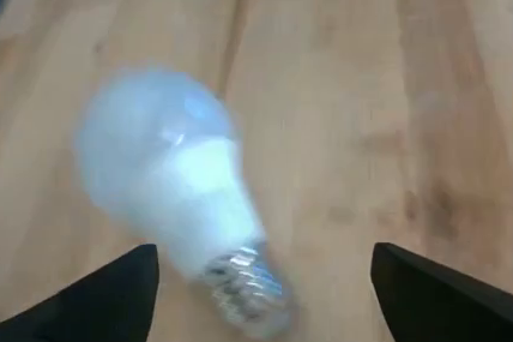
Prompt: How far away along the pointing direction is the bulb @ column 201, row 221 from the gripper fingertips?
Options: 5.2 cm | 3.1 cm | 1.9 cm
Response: 1.9 cm

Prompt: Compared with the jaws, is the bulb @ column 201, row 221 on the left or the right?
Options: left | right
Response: left

